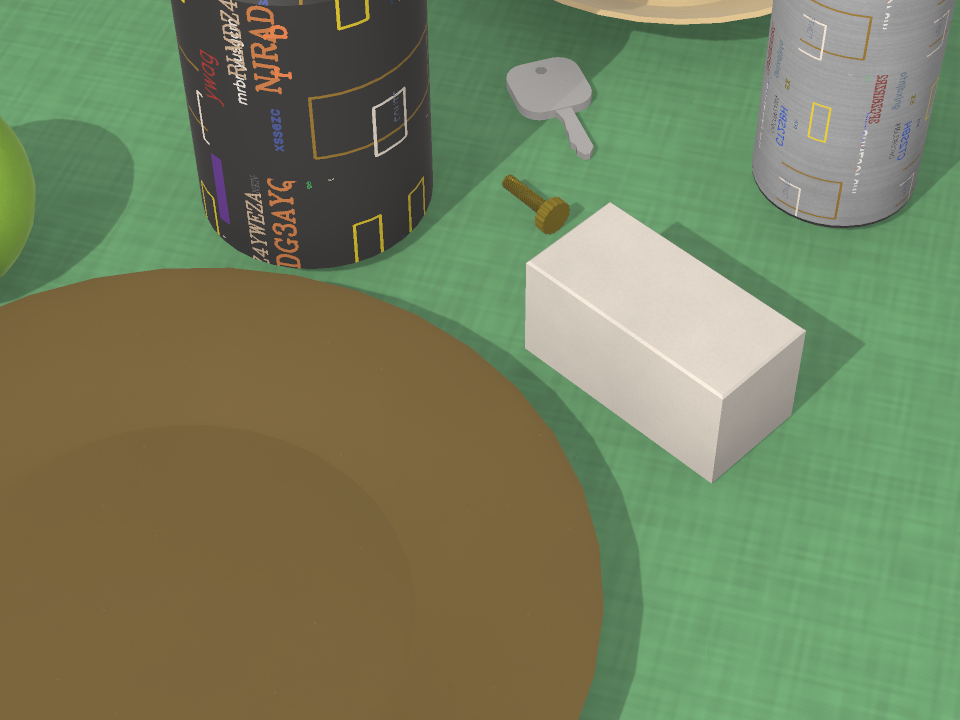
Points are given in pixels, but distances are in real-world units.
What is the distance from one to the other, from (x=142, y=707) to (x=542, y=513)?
0.117 metres

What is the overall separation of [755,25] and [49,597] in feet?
1.074

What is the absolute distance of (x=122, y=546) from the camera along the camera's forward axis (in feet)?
1.744

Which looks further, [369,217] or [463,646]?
[369,217]

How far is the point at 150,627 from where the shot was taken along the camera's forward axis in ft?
1.685

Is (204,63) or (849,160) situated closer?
(204,63)

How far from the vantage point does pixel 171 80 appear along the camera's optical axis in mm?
670

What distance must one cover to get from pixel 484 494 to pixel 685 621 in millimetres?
65

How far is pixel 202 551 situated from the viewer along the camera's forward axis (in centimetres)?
53.0

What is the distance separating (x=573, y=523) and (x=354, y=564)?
0.061 metres

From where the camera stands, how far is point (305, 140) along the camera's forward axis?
560 mm

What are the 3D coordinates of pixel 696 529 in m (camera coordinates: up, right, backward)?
(-0.047, 0.060, -0.539)

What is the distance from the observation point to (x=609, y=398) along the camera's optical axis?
1.851ft

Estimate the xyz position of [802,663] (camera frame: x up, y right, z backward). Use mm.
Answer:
(-80, 85, -509)

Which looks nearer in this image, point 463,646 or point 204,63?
point 463,646

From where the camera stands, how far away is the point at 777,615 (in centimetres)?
52.0

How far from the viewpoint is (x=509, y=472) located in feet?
1.751
